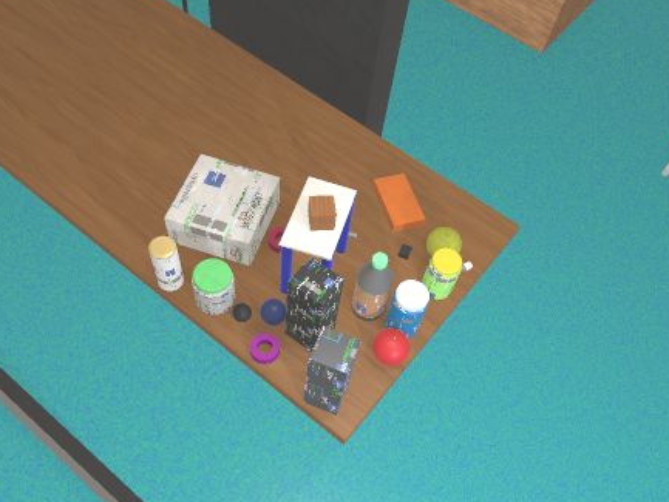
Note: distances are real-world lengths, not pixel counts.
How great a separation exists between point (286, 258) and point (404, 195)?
0.392m

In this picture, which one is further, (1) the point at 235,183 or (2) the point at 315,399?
(1) the point at 235,183

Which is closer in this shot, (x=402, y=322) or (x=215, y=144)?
(x=402, y=322)

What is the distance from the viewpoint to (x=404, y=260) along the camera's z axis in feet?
4.766

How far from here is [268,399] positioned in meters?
2.029

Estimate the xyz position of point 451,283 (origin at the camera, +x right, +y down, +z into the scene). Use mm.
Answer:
(246, 68, 1348)

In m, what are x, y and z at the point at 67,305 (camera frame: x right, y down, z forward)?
(-0.893, 0.181, 2.155)

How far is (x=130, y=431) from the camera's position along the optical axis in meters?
1.935

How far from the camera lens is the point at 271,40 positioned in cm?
239.7

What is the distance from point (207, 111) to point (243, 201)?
379 millimetres

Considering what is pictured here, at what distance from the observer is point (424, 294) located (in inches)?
49.13

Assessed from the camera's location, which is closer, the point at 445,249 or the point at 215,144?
the point at 445,249

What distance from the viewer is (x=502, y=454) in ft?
6.532

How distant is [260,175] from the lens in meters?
1.440

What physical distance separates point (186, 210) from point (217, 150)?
0.271m

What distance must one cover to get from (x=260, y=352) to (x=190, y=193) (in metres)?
0.382

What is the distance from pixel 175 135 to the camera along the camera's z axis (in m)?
1.602
